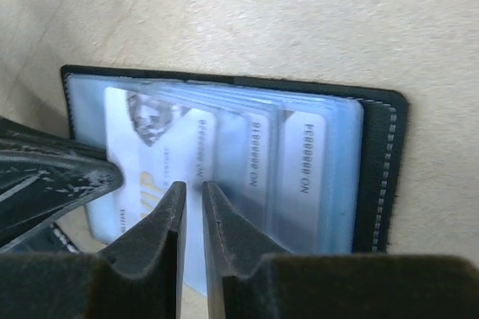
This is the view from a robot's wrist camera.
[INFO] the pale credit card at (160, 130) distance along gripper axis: 2.3 centimeters
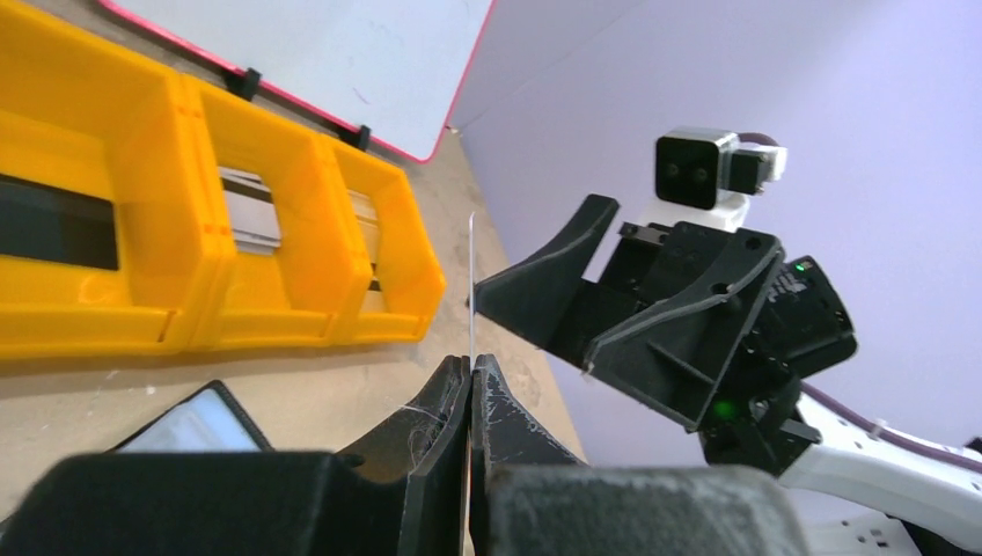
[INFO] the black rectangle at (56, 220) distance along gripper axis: 14.3 centimeters
